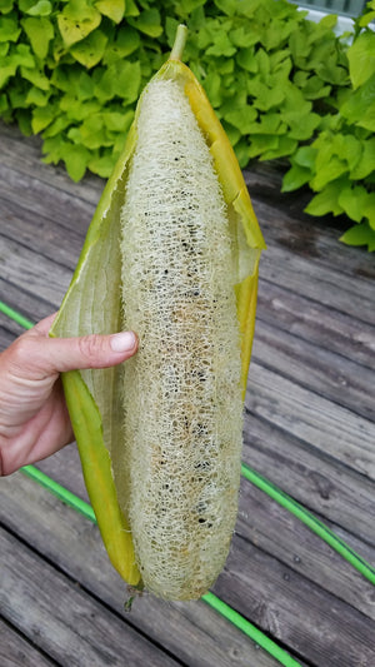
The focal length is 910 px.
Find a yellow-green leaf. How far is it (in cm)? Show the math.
Position in the image: (39, 34)
Edge pixels: (33, 18), (44, 58)
Span in the image = √((44 - 33)² + (58 - 18)²) = 41 px
Real span ≈ 5.7 cm
Depth = focal length × real span / span in the image = 910 × 5.7 / 41 = 126.5 cm
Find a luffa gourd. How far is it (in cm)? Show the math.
Position in the image: (181, 332)
Edge pixels: (161, 592), (181, 26)
Span in the image = √((181 - 161)² + (592 - 26)²) = 566 px
Real span ≈ 36.8 cm
Depth = focal length × real span / span in the image = 910 × 36.8 / 566 = 59.2 cm
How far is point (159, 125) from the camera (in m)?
0.58
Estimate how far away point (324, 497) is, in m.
0.91
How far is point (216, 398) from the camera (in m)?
0.58
